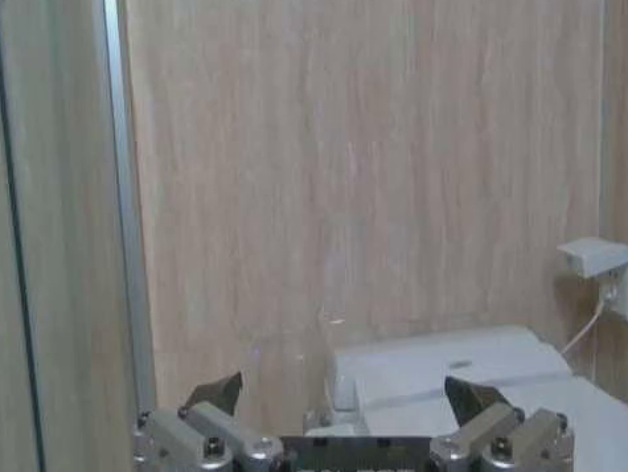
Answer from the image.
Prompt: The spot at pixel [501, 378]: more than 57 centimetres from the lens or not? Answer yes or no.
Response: Yes

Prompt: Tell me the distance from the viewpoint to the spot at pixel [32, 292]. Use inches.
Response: Close to 23.7 inches.

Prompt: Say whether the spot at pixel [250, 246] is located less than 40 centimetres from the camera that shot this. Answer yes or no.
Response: No

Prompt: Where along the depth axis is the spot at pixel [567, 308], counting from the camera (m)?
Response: I'd estimate 1.035 metres.

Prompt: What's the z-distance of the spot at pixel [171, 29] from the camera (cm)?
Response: The spot at pixel [171, 29] sits about 90.6 centimetres away.

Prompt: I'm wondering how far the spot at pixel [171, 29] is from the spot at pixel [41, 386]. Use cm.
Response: It's about 57.8 centimetres.

